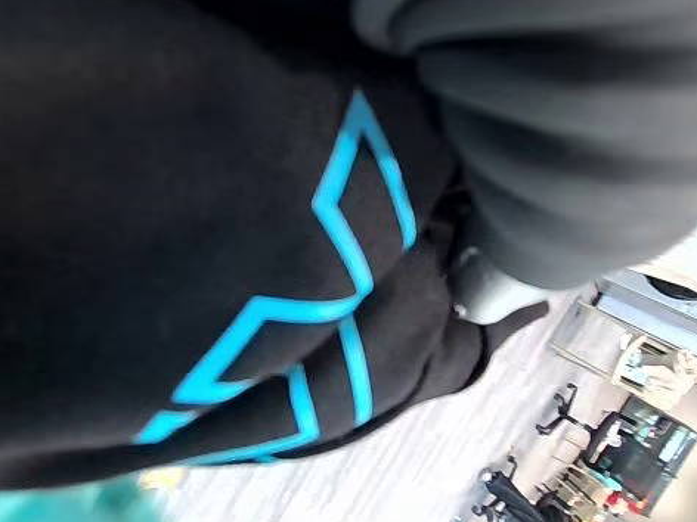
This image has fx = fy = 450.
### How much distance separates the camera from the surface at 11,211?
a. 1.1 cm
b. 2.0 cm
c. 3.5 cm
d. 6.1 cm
d.

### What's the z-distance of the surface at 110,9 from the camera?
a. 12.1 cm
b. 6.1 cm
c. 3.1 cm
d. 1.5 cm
b.

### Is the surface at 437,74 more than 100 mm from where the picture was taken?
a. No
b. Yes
a.

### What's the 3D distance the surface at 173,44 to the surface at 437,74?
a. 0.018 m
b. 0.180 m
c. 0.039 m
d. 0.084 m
c.

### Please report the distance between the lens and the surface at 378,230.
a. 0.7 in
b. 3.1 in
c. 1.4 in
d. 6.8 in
b.

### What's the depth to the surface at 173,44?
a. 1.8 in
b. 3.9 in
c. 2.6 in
c.

